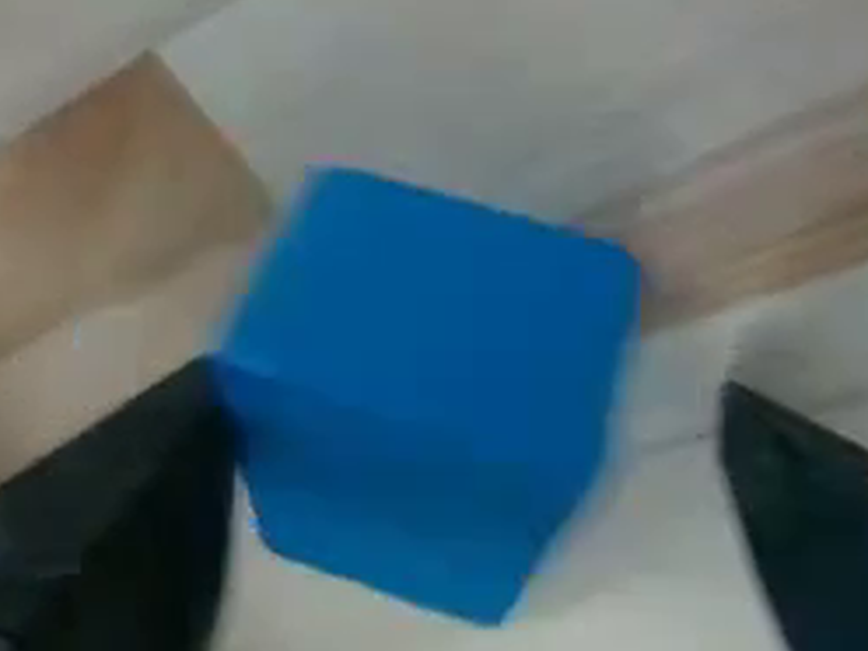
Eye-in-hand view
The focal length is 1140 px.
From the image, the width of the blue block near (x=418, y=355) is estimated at 0.031 m.
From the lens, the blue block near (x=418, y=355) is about 0.091 m away.
